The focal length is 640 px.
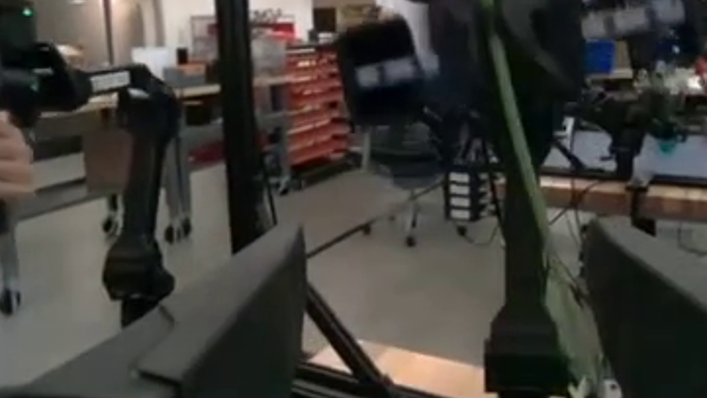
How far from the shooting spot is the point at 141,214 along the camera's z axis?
1.013 metres

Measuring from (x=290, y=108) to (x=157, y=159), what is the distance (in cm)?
400.4

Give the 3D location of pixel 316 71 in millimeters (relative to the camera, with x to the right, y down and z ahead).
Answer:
(-292, -1028, 5038)

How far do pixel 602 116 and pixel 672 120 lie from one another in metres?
0.267

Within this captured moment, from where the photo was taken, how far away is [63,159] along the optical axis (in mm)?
3879

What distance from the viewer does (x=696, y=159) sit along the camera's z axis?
6.449 ft

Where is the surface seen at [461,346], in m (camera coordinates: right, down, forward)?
(0.474, 0.633, 2.800)

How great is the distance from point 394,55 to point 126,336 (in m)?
0.275

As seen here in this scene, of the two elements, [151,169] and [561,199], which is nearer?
[151,169]

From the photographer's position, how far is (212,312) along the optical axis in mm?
72

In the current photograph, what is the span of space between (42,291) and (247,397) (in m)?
3.880

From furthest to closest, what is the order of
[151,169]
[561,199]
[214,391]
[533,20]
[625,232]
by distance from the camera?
[561,199], [151,169], [533,20], [625,232], [214,391]

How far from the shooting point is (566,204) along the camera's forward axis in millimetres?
1945

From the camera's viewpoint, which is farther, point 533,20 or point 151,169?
point 151,169

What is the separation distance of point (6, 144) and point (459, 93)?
1.287ft

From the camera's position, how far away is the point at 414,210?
455.2 centimetres

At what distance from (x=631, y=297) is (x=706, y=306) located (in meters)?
0.017

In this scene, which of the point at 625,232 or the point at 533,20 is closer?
the point at 625,232

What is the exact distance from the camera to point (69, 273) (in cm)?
375.8

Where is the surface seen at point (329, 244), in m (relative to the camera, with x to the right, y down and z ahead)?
(-0.141, 0.278, 4.094)

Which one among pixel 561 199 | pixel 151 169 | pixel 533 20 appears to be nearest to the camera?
pixel 533 20

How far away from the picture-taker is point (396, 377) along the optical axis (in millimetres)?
904

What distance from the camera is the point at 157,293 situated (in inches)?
41.10
